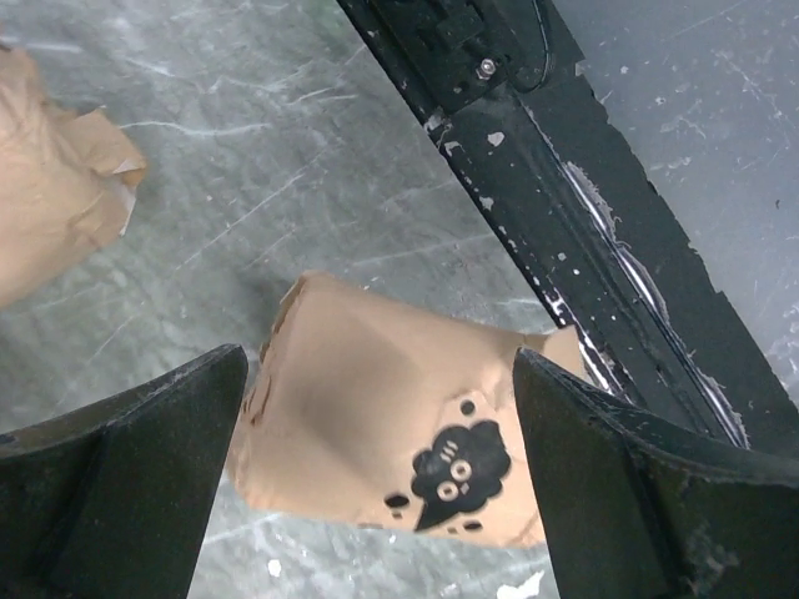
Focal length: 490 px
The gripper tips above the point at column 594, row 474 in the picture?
Yes.
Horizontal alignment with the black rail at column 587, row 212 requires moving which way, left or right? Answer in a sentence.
In the photo, the black rail at column 587, row 212 is found to the right of the gripper.
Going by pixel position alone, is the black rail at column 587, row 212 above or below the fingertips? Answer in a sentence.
The black rail at column 587, row 212 appears above the fingertips in the image.
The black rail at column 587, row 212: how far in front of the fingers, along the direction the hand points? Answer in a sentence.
The axial distance from the jaws to the black rail at column 587, row 212 is 17.5 cm.
